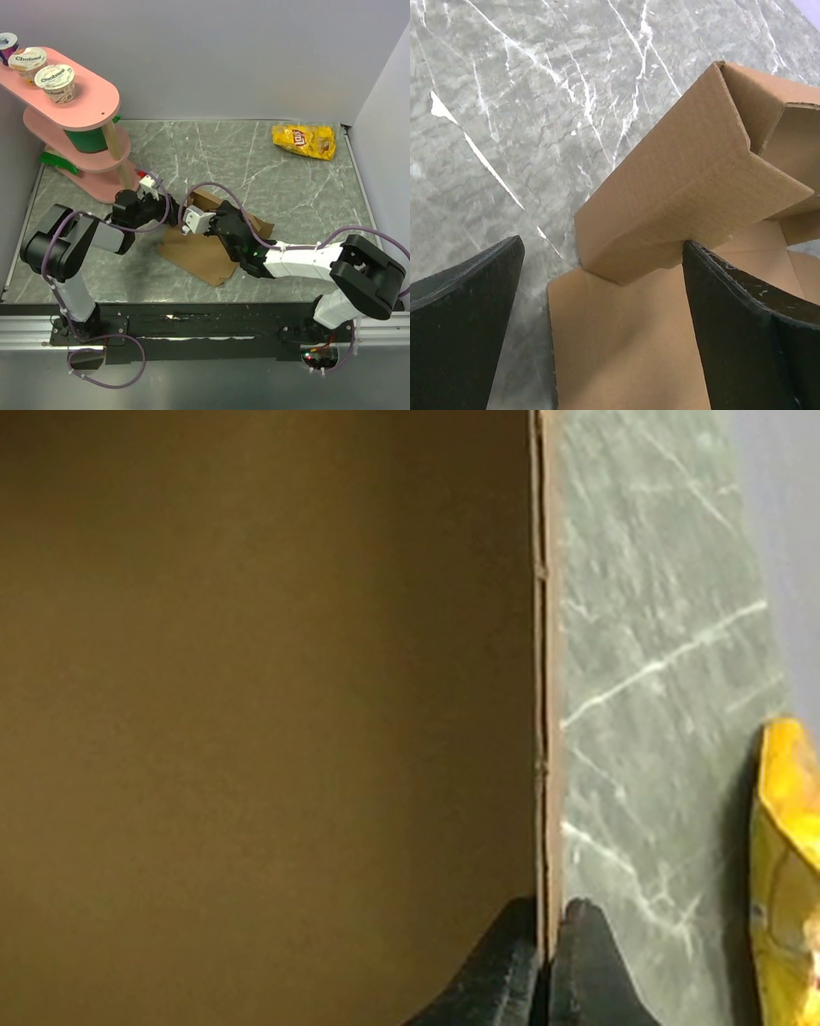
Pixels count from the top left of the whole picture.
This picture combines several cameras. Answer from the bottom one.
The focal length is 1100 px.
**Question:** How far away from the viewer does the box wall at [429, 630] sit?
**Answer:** 6.3 in

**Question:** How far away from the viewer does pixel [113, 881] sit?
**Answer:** 7.8 in

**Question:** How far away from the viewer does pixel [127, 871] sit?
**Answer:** 7.7 in

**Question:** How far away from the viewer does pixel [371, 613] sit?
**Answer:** 6.5 in

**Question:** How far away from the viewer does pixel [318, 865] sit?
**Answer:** 6.8 in

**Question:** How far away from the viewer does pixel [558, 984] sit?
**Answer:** 4.3 in

